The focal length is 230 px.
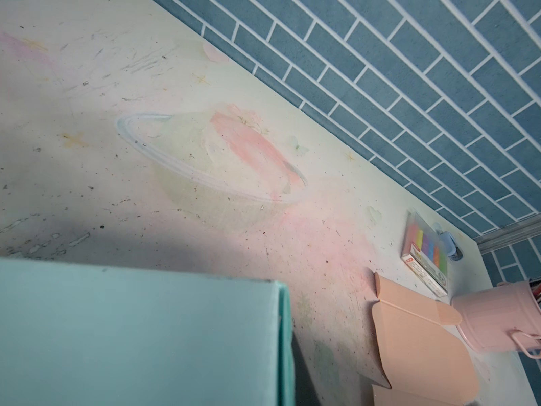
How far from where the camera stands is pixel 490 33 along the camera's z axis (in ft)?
1.26

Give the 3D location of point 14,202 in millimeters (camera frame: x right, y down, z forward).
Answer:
(-213, -1, 193)

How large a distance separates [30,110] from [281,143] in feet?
1.05

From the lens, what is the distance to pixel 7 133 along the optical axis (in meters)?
0.22

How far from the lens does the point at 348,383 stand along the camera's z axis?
0.25 m

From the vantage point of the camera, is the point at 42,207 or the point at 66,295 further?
the point at 42,207

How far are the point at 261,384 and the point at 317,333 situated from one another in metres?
0.24

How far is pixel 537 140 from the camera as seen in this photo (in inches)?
18.26

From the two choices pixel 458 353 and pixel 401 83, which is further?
pixel 401 83

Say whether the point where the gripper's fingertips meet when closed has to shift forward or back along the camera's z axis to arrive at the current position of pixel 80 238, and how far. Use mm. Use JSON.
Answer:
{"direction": "forward", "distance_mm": 109}

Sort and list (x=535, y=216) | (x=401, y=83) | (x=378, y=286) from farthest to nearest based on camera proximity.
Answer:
(x=535, y=216) → (x=401, y=83) → (x=378, y=286)

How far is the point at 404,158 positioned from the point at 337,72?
0.838 ft

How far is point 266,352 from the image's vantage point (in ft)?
0.19

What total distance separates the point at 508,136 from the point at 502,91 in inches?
4.04

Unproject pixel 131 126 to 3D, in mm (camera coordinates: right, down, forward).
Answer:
(-170, -87, 285)

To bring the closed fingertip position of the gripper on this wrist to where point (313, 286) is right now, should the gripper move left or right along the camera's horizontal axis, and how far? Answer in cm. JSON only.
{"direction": "right", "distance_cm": 5.6}

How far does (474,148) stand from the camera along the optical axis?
507mm

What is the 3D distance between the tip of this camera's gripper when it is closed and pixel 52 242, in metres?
0.21

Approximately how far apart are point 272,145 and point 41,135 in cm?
29.0

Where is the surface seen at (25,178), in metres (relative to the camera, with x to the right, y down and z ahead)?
(-0.216, -0.020, 0.206)

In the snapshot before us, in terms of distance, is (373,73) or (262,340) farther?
(373,73)

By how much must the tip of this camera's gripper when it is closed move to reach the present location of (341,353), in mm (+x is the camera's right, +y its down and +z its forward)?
(84, 113, 172)

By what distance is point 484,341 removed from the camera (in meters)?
0.37

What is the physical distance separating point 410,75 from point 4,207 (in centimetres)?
59.9

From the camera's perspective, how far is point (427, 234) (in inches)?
18.75

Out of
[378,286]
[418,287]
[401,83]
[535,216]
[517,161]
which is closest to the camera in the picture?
[378,286]

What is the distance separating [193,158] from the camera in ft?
1.00
